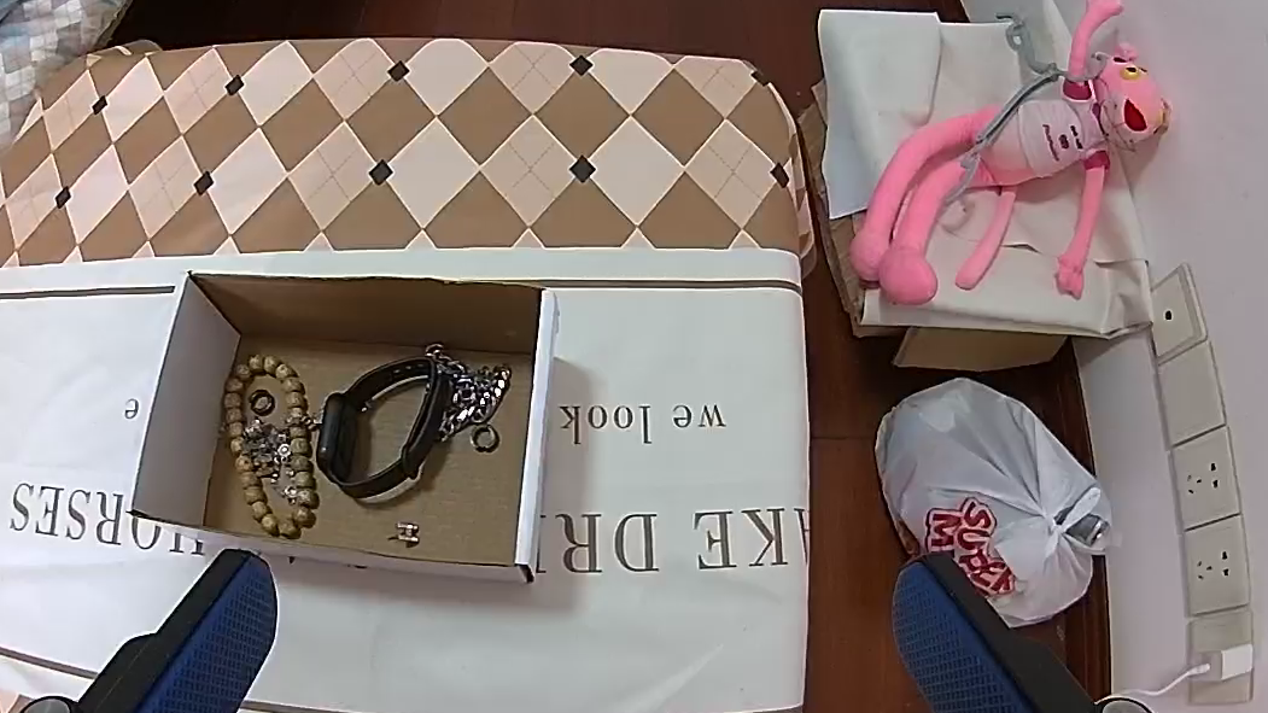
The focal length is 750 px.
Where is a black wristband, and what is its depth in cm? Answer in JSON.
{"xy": [350, 403], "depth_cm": 35.4}
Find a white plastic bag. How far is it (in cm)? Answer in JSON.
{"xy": [974, 474], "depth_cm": 67.8}
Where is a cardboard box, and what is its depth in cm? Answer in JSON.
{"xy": [471, 502], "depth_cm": 35.6}
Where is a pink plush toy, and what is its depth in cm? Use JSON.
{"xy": [1047, 132], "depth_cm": 67.3}
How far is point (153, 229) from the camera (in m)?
0.415
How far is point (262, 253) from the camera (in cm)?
40.9
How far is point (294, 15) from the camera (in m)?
1.103
